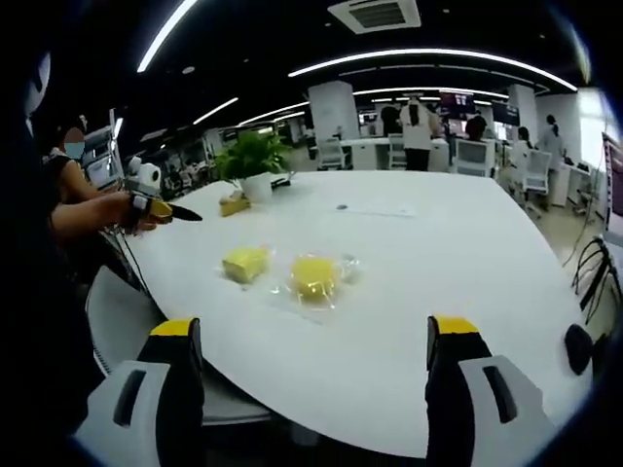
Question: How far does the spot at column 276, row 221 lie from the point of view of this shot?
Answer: Along the camera's viewing axis, the spot at column 276, row 221 is 68.5cm out.

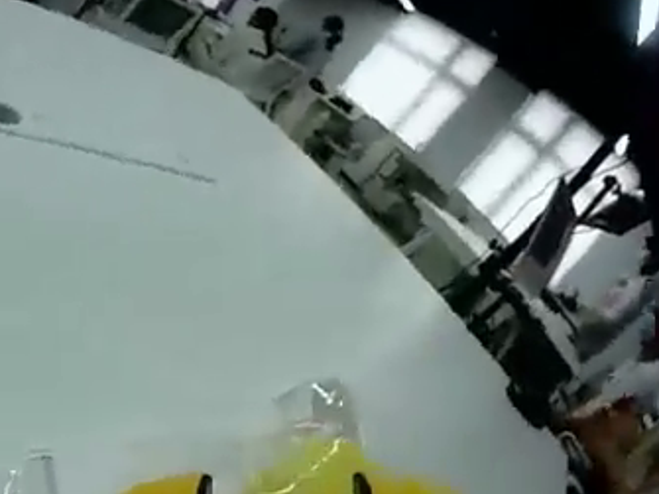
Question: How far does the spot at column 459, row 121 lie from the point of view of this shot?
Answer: Along the camera's viewing axis, the spot at column 459, row 121 is 474.1cm out.

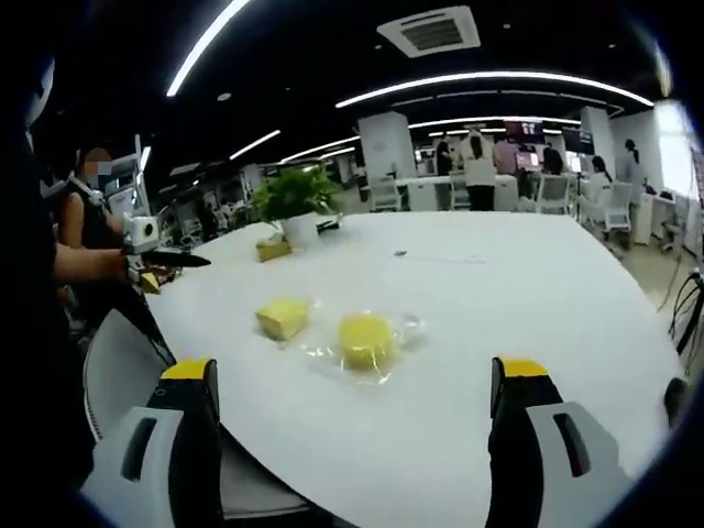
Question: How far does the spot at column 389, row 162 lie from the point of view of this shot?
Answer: Along the camera's viewing axis, the spot at column 389, row 162 is 519.5cm out.

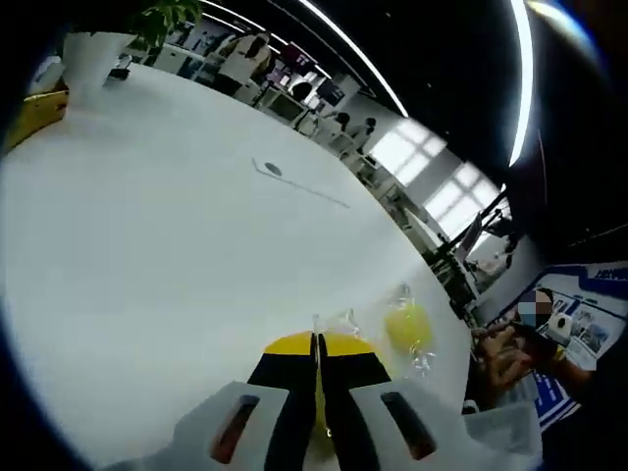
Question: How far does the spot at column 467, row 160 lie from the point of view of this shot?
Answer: Along the camera's viewing axis, the spot at column 467, row 160 is 378.8cm out.

